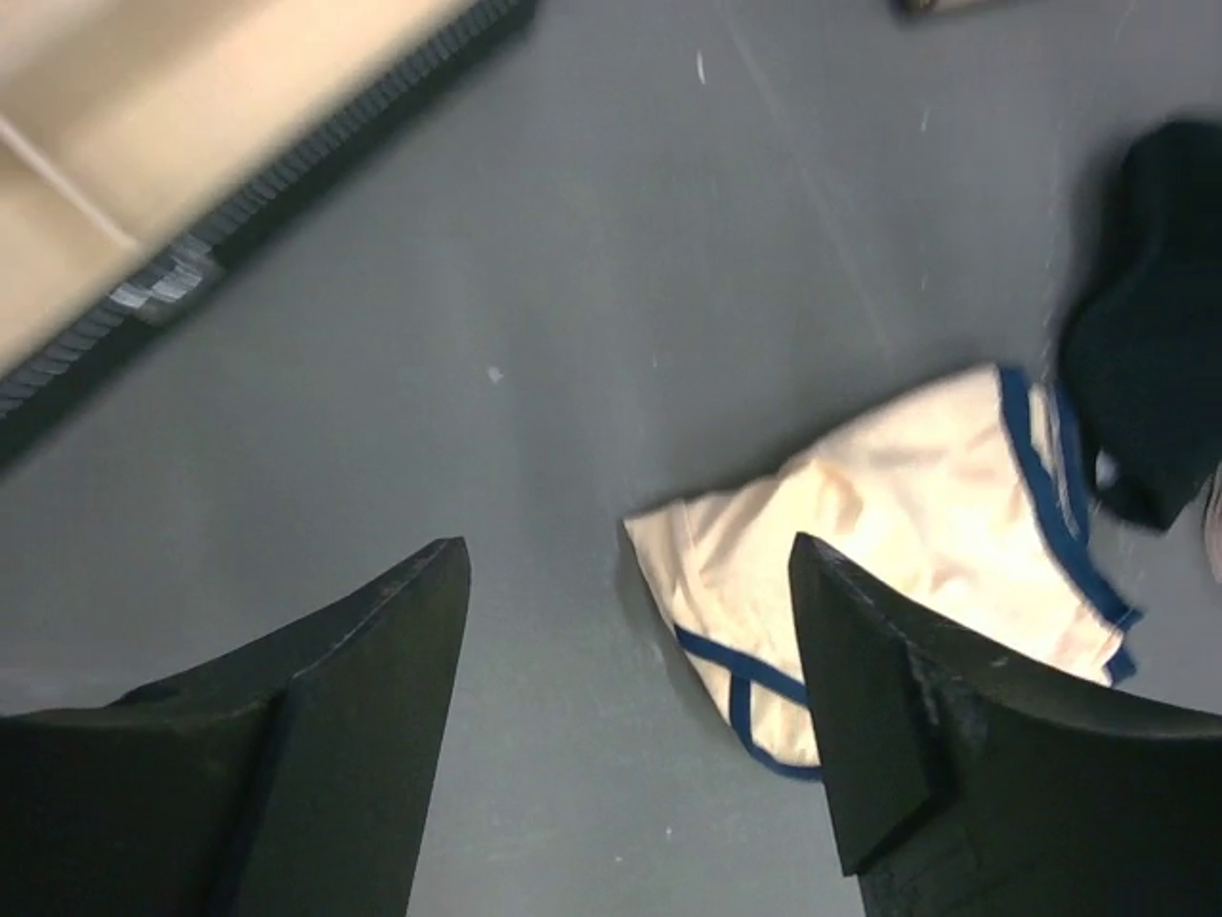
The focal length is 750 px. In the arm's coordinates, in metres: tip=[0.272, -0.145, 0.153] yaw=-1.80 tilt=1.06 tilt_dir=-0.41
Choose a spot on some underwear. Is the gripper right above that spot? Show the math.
Underwear: at (898, 537)
Spot straight below the gripper: (519, 567)
Offset right in the image ≈ 0.151 m
Offset up in the image ≈ 0.013 m
Image right, in the arm's axes = (cos(yaw), sin(yaw)) = (cos(-1.80), sin(-1.80)) = (-0.227, -0.974)
Image up, in the arm's axes = (-sin(yaw), cos(yaw)) = (0.974, -0.227)
Move = offset right * image right + offset up * image up = 0.151 * (-0.227, -0.974) + 0.013 * (0.974, -0.227) = (-0.022, -0.150) m
Goal = tip + move = (0.272, -0.145) + (-0.022, -0.150) = (0.250, -0.295) m
Length of the move = sqrt((-0.022)^2 + (-0.150)^2) = 0.152 m
Lined up (within 0.02 m)? 0.152 >= 0.02, so no
